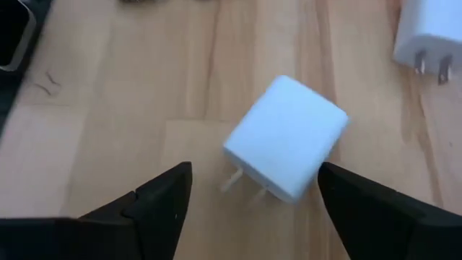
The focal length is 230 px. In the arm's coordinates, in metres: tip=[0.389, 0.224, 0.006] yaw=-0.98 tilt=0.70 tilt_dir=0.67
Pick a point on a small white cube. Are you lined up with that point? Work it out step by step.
Small white cube: at (284, 136)
Spot straight below the gripper: (254, 171)
Gap right in the image ≈ 0.013 m
Gap up in the image ≈ 0.013 m
Image right, in the arm's axes = (cos(yaw), sin(yaw)) = (cos(-0.98), sin(-0.98)) = (0.557, -0.830)
Image up, in the arm's axes = (-sin(yaw), cos(yaw)) = (0.830, 0.557)
Move = gap right × image right + gap up × image up = 0.013 × (0.557, -0.830) + 0.013 × (0.830, 0.557) = (0.018, -0.004) m
New position = tip + move = (0.389, 0.224) + (0.018, -0.004) = (0.407, 0.220) m
Distance to move = √(0.018² + (-0.004)²) = 0.018 m
Lined up (within 0.02 m)? 0.018 < 0.02, so yes
